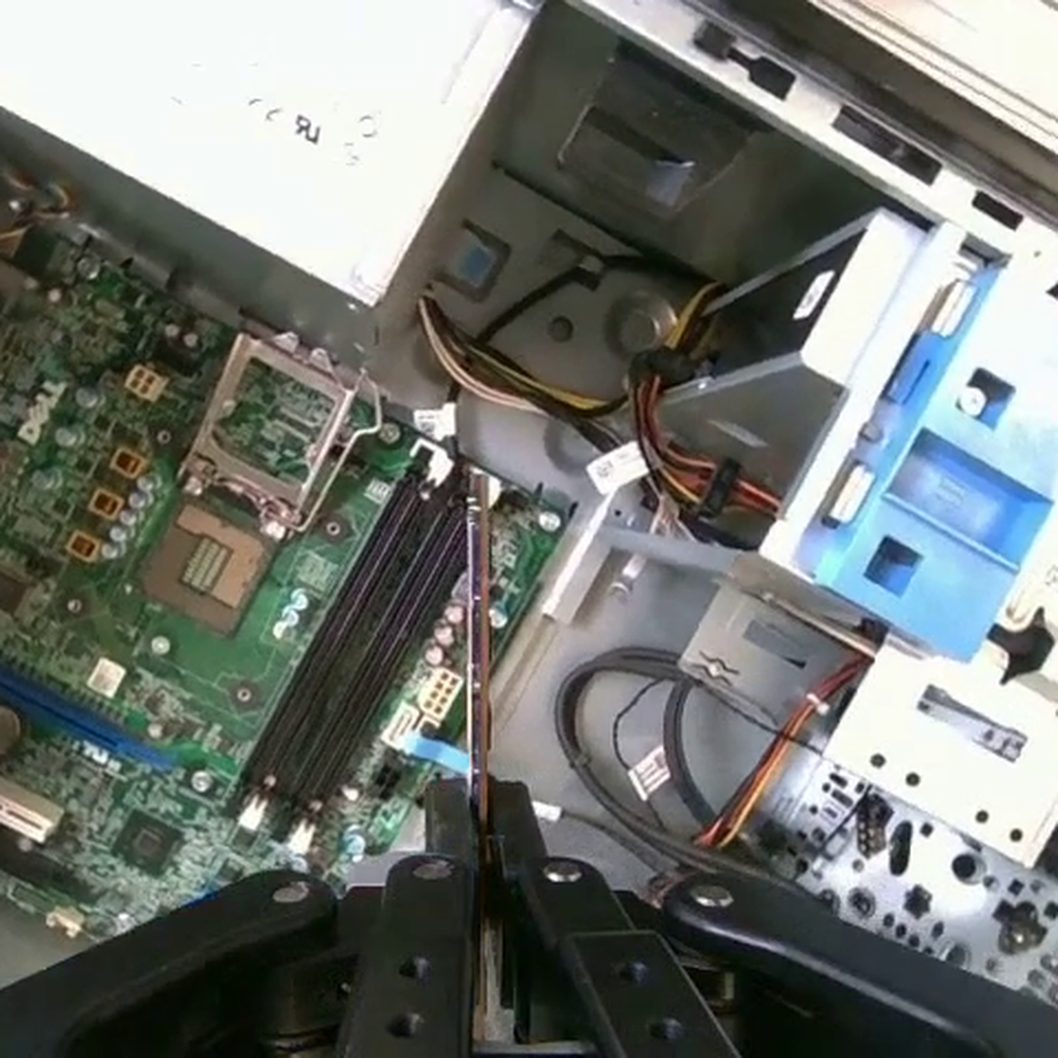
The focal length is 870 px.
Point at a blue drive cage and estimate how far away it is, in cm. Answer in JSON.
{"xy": [986, 406], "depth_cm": 19.9}
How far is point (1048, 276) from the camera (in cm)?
19.6
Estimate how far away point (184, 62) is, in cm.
19.3
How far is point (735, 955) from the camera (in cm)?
9.8
